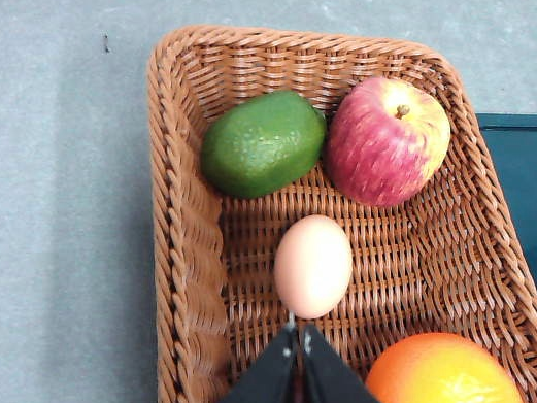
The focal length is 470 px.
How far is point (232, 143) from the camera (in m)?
0.252
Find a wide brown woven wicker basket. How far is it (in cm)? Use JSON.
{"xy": [439, 263], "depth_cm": 29.6}
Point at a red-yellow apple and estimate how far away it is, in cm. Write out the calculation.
Location: (389, 135)
Edge pixels: (357, 200), (414, 87)
Size in pixels = sqrt((414 - 357)^2 + (200 - 87)^2) = 127 px
Actual size: about 7.6 cm
Depth = focal length * actual size / size in pixels = 470 * 7.6 / 127 = 28.1 cm
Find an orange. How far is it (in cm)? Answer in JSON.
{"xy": [439, 381], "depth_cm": 21.7}
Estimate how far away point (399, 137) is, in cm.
25.7
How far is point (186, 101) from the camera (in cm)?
27.8
